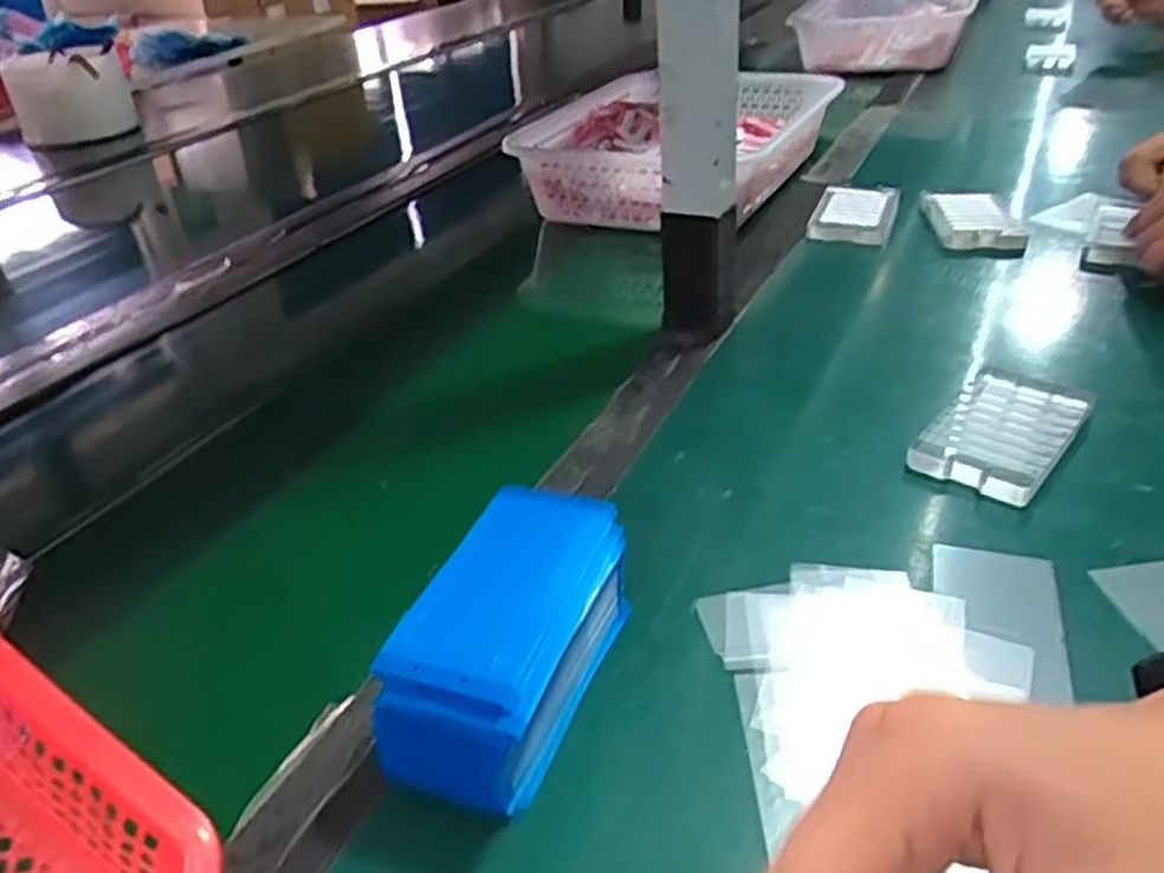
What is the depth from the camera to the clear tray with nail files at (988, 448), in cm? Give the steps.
Opposite edges: (907, 467), (1092, 402)
True size across the line of sight ≈ 11.8 cm
Apparent size = √((1092 - 907)² + (467 - 402)²) = 196 px
Focal length ≈ 910 px
Distance from the camera = focal length × true size / apparent size = 910 × 11.8 / 196 = 54.8 cm
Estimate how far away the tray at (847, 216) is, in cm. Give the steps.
Opposite edges: (809, 219), (895, 219)
True size across the line of sight ≈ 8.3 cm
Apparent size = 895 - 809 = 86 px
Distance from the camera = focal length × true size / apparent size = 910 × 8.3 / 86 = 87.8 cm
